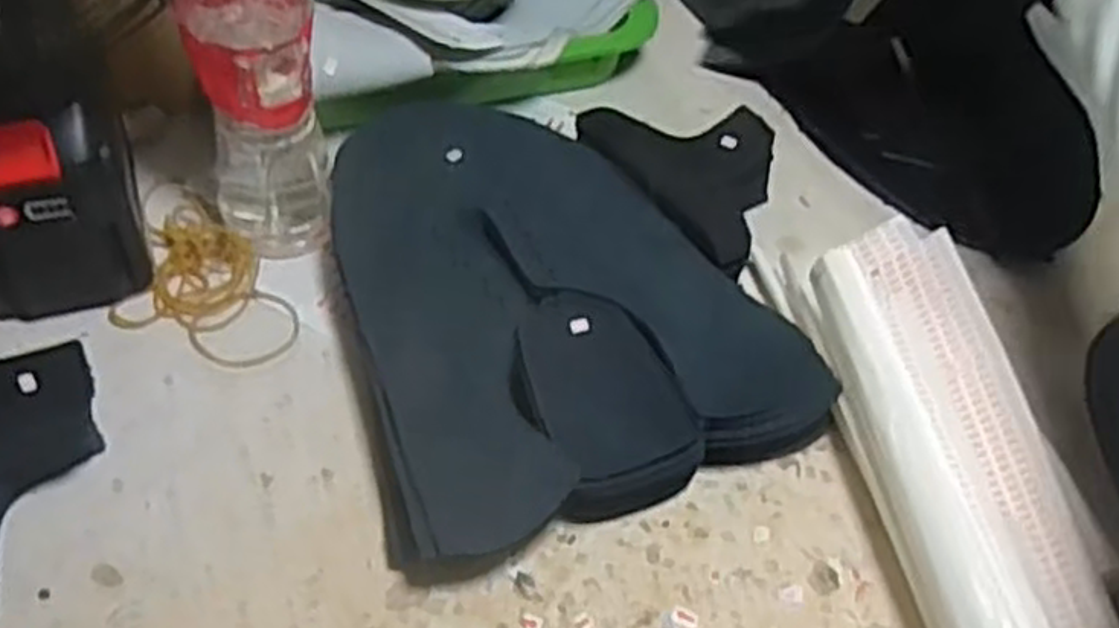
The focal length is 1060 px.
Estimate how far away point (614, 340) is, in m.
0.480
